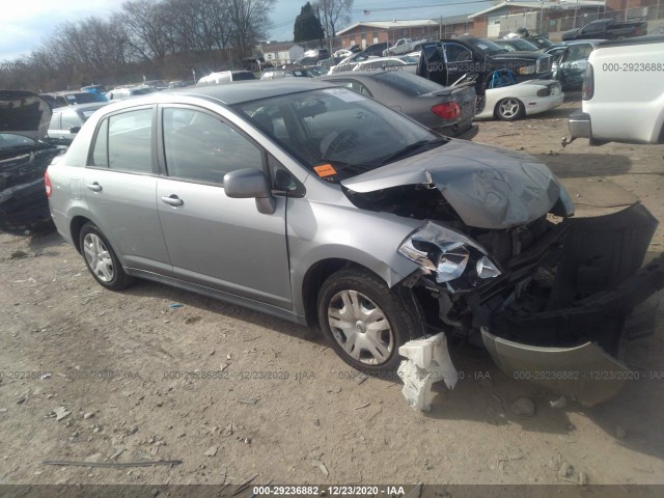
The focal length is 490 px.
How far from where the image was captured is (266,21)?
6044 cm

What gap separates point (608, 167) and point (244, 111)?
593 cm

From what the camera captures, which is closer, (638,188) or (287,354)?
(287,354)

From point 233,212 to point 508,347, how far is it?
1945 mm

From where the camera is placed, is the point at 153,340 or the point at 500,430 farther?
the point at 153,340

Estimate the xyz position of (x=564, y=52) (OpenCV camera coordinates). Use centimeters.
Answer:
(675, -570, 1431)

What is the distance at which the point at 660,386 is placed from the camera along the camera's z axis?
9.02ft

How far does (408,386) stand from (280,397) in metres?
0.84

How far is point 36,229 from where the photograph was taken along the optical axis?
7246mm

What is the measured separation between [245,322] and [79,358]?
1302 millimetres

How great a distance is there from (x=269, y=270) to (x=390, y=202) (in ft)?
3.08

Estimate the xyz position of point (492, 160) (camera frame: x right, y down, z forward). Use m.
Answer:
(1.04, -0.58, 3.20)

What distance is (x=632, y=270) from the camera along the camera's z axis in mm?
3193

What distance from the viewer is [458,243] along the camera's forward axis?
8.68ft

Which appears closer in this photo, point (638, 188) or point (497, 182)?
point (497, 182)

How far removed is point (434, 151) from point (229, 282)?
1735mm

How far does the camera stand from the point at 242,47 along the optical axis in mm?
57906

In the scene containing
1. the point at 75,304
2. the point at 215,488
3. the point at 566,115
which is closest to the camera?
the point at 215,488

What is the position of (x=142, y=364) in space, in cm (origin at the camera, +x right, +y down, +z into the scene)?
(-140, 86, 366)

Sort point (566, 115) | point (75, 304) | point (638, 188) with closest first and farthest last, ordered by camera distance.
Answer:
point (75, 304), point (638, 188), point (566, 115)

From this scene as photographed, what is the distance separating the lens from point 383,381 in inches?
122

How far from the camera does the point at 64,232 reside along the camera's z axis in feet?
16.5

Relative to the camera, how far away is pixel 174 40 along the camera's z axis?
60.6m
